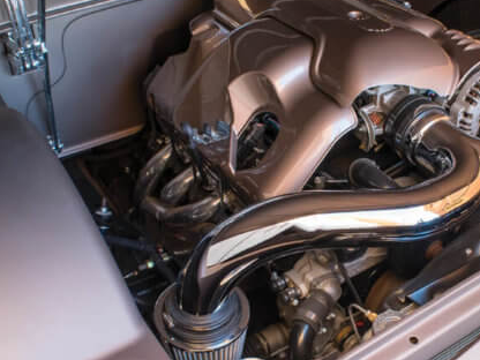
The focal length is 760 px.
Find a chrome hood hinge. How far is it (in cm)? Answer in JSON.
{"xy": [24, 27], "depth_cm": 126.8}
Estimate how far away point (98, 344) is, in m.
0.94
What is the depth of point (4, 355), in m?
0.90
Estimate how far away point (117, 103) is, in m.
1.60
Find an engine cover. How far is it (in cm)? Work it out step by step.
Pixel: (297, 72)
Opposite edges: (155, 112), (477, 42)
Size in the image = √((477 − 155)² + (112 − 42)²) = 330 px
Actual size ≈ 54.5 cm
Depth = focal length × actual size ÷ size in the image = 760 × 54.5 ÷ 330 = 125.5 cm
